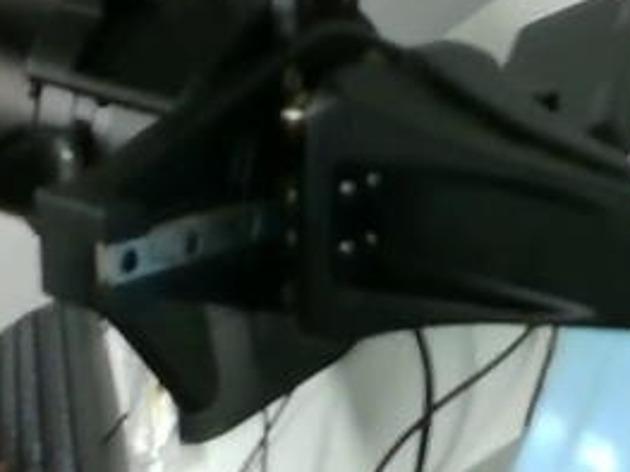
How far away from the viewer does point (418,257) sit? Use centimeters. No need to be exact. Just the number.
26

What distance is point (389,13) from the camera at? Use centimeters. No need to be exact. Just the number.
137

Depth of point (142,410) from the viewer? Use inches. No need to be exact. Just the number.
40

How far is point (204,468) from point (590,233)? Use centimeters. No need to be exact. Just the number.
67

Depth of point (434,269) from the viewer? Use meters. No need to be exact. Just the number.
0.26

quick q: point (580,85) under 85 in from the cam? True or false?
True

